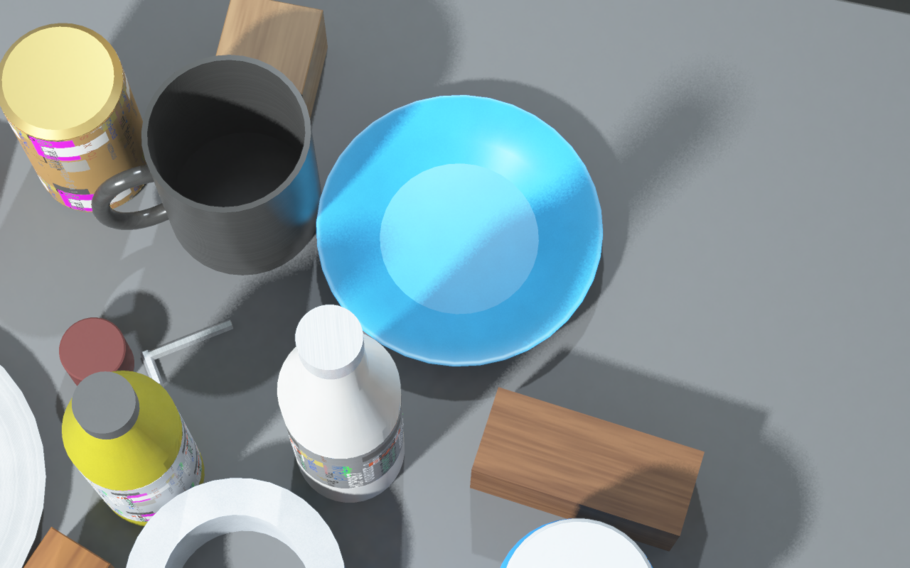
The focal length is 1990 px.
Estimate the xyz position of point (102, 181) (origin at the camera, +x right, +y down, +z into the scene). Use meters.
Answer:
(-0.193, -0.056, 1.094)

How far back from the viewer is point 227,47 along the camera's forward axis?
3.656 ft

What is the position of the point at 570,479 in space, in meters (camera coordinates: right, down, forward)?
(0.061, 0.103, 1.048)

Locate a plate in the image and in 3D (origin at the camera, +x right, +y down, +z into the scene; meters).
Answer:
[459, 230], at (0.003, -0.031, 1.135)

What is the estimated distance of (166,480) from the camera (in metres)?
1.007

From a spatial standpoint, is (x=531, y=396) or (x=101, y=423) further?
(x=531, y=396)

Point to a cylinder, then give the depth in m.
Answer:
[94, 349], 1.081 m

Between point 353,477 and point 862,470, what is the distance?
0.287m

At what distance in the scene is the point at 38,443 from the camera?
107.9 cm

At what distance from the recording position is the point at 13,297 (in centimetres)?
112.5

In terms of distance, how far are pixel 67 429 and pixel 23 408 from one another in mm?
119

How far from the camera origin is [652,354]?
1119 millimetres

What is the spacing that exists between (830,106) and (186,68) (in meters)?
0.378

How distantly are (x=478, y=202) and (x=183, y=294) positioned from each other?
17.6cm

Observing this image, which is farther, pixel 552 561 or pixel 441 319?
pixel 441 319

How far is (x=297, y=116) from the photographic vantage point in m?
1.077

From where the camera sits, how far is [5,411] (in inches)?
42.86

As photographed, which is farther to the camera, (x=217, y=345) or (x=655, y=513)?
(x=217, y=345)

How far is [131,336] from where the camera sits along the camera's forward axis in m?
1.119
